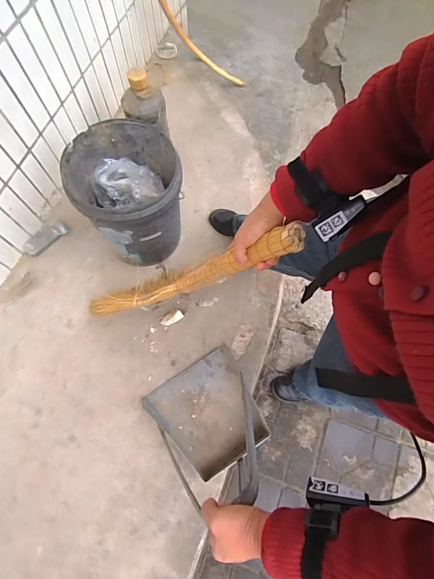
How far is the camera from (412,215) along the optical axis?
0.817 ft

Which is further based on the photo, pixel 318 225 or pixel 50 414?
pixel 50 414

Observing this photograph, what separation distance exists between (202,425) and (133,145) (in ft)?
2.927

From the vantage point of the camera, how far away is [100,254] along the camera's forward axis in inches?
47.51

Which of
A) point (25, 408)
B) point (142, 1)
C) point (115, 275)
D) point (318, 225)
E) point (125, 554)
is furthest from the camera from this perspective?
point (142, 1)

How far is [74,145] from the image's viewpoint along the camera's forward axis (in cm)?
93.2

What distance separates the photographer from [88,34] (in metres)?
1.153

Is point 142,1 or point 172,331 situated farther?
point 142,1

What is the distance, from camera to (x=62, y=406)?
3.285 feet

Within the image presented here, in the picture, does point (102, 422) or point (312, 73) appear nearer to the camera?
point (102, 422)

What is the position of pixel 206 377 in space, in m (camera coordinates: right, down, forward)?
(-0.031, 0.286, 1.046)

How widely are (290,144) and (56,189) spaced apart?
3.602 ft

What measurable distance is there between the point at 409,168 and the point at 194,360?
33.71 inches

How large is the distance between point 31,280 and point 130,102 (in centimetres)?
68.6

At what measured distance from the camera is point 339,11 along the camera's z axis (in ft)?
6.715

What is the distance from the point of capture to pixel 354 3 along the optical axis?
6.669 feet

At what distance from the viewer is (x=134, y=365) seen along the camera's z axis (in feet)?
3.475

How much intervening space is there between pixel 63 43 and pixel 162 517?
58.30 inches

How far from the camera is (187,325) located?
43.74 inches

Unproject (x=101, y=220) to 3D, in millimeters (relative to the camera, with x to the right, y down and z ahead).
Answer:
(-300, -179, 857)

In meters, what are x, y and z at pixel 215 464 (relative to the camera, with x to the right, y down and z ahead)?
(-0.001, 0.520, 0.952)

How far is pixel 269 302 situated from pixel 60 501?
34.30 inches

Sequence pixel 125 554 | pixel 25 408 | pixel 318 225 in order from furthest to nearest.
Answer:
pixel 25 408, pixel 125 554, pixel 318 225
